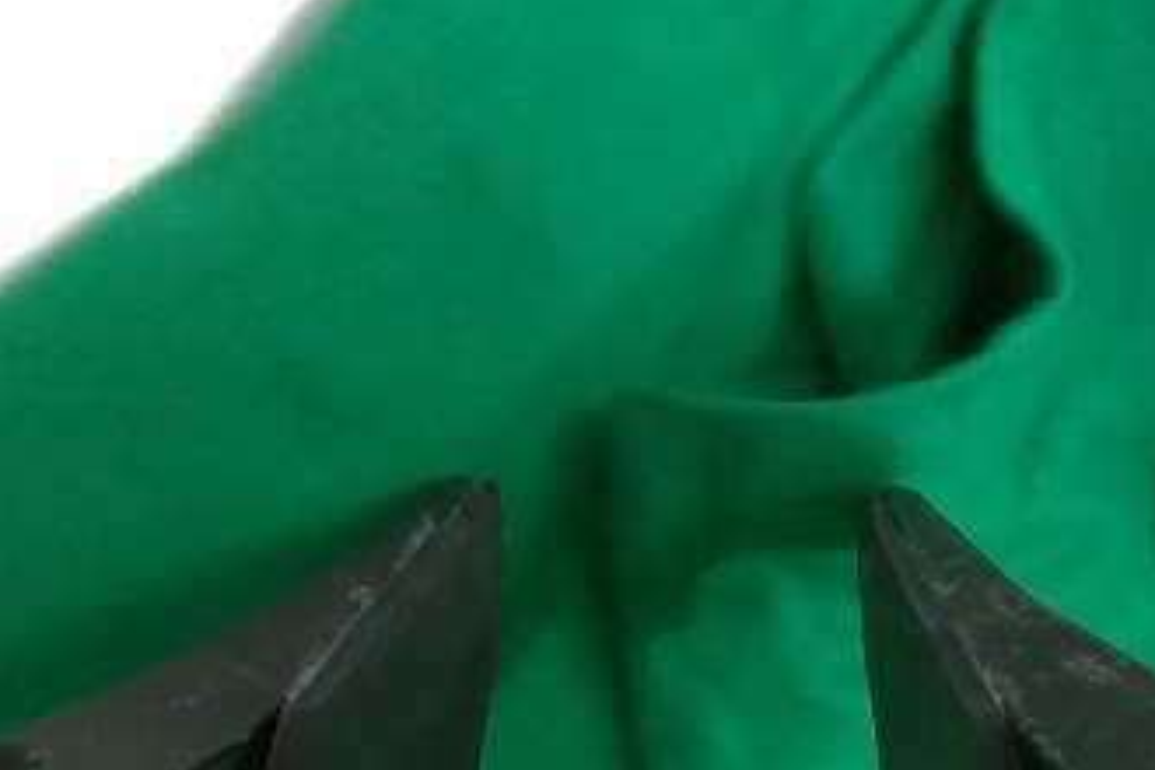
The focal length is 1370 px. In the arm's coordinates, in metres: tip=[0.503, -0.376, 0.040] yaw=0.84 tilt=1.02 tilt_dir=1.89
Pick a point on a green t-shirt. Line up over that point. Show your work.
Green t-shirt: at (761, 537)
Where the gripper would land: (633, 484)
Error right in the image ~ 0.016 m
Error up in the image ~ -0.007 m
Image right, in the arm's axes = (cos(yaw), sin(yaw)) = (cos(0.84), sin(0.84)) = (0.667, 0.745)
Image up, in the arm's axes = (-sin(yaw), cos(yaw)) = (-0.745, 0.667)
Move = error right * image right + error up * image up = 0.016 * (0.667, 0.745) + (-0.007) * (-0.745, 0.667) = (0.016, 0.007) m
New position = tip + move = (0.503, -0.376) + (0.016, 0.007) = (0.519, -0.369) m
Distance to move = sqrt(0.016**2 + 0.007**2) = 0.017 m
Lined up before moving (within 0.02 m)? 0.017 < 0.02, so yes
